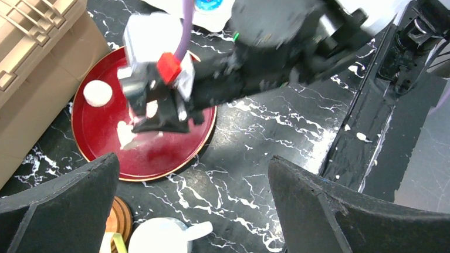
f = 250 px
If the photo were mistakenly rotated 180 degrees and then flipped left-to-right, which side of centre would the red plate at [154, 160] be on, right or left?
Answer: left
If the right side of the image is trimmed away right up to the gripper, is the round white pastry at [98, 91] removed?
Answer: no
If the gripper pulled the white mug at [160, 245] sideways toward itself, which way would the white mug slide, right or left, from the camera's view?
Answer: right
